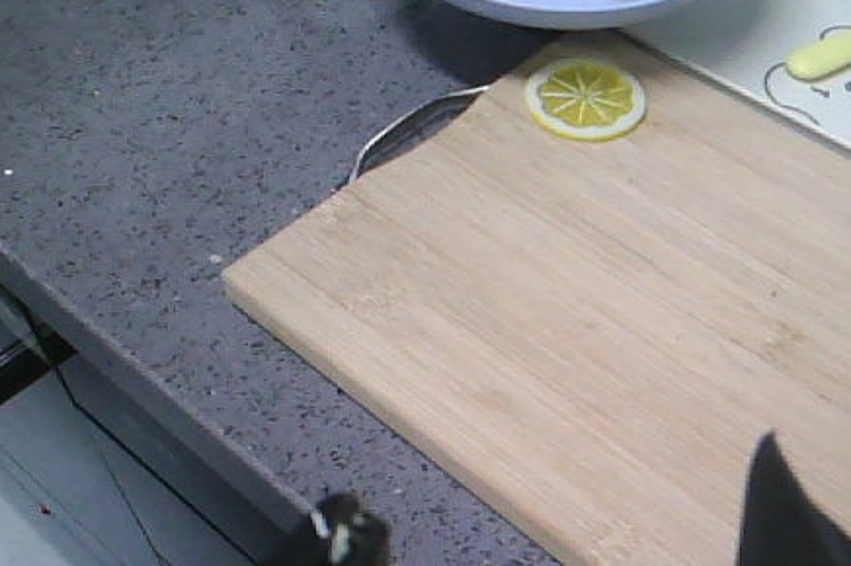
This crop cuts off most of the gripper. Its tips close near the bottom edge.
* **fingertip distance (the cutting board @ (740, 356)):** 26.4 cm
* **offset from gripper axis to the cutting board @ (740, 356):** 7.3 cm right and 8.1 cm down
